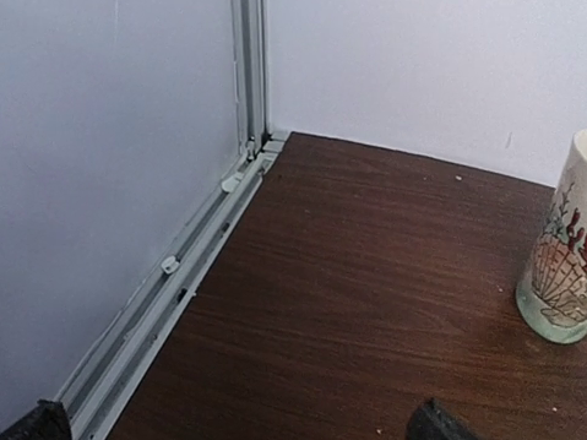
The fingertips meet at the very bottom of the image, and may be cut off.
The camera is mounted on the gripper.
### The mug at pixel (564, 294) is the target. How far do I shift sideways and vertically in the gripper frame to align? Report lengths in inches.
right 8.6, down 1.9

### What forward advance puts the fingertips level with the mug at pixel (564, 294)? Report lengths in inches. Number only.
4.5

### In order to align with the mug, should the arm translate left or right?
right

